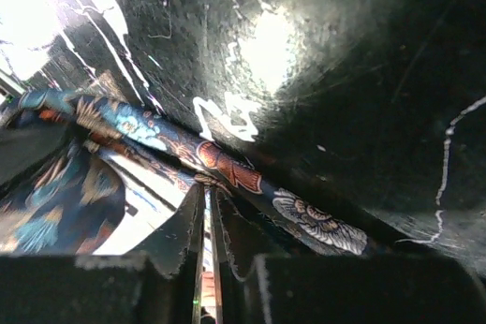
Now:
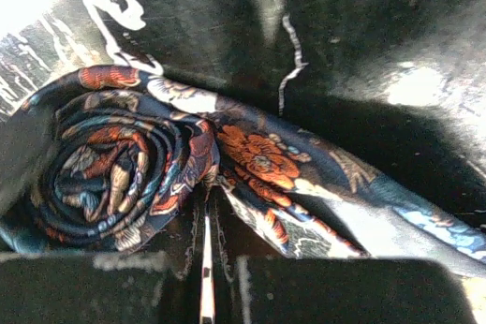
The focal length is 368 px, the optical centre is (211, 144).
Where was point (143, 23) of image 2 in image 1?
[253, 140]
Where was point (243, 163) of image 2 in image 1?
hidden
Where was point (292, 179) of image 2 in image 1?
hidden
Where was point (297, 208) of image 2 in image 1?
hidden
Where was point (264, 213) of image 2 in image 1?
hidden
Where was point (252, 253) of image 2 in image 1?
on the gripper
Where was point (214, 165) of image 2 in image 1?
hidden
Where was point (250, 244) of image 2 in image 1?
on the gripper
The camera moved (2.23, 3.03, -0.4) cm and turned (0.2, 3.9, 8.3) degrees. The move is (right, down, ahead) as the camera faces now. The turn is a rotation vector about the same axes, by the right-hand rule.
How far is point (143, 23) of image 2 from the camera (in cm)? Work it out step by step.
Same point in image 1: (253, 140)
Lens distortion: small
Without the rotation = (253, 140) rotated by (-0.2, -3.9, -8.3) degrees = (227, 137)
Disparity in y = 137 − 23 = 114 px
Pixels from centre = 137 − 144 = -7 px
Depth = (focal length × move down − pixels from centre × move ahead) ÷ disparity = (368 × 3.03 − (-7) × (-0.4)) ÷ 114 = (1115.04 − 2.8) ÷ 114 = 1112.24 ÷ 114 = 9.8 cm
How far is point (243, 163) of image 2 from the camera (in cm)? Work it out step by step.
Same point in image 1: hidden, so can't triangulate
Depth by eye ≈ 12.5 cm
